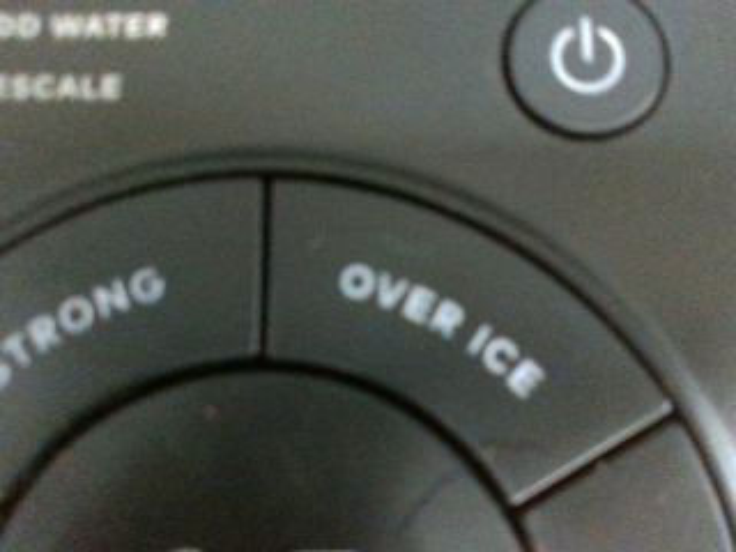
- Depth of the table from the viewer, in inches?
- table not found
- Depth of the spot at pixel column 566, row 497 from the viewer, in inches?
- 1.9 inches
